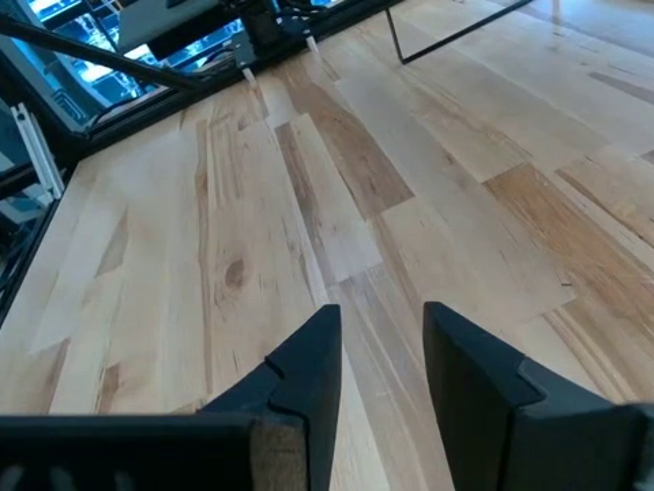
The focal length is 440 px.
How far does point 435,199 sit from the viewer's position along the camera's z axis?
32.5cm

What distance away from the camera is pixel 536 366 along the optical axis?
7.0 cm

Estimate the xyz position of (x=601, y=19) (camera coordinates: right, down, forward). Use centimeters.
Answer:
(26.7, -22.0, 41.8)

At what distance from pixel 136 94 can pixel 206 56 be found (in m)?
0.147

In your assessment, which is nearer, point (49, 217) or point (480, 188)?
point (480, 188)

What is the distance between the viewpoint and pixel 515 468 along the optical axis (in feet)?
0.194

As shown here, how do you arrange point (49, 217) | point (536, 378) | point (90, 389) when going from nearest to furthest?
1. point (536, 378)
2. point (90, 389)
3. point (49, 217)

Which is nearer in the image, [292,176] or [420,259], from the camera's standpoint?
[420,259]

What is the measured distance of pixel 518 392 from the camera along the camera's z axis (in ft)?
0.205

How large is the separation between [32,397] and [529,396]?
39.3 cm

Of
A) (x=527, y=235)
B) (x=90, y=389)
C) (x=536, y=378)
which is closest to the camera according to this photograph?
(x=536, y=378)

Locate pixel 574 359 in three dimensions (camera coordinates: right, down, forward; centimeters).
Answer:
(11.9, 5.5, 20.6)

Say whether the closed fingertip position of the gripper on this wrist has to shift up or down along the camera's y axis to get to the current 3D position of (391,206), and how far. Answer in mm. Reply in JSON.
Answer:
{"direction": "up", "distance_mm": 49}

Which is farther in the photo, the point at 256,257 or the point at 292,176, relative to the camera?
the point at 292,176

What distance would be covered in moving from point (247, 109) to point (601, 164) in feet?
1.465

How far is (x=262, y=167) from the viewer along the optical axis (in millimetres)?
466

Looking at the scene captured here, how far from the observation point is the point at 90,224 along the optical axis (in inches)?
20.93

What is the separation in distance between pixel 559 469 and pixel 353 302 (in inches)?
9.32

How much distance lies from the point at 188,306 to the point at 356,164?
18.9cm

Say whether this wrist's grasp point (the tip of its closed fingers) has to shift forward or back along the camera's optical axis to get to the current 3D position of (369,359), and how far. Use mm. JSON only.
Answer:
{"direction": "forward", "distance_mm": 143}

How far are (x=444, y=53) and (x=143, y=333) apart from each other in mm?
423

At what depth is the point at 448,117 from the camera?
396 millimetres

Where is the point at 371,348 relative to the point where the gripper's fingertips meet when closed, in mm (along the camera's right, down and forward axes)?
(12, 41, 147)

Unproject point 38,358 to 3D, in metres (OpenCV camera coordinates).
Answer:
(-0.243, 0.095, 0.378)

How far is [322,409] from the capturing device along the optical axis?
6.9 cm

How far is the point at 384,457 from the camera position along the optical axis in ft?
0.686

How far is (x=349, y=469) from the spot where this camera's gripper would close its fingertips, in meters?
0.136
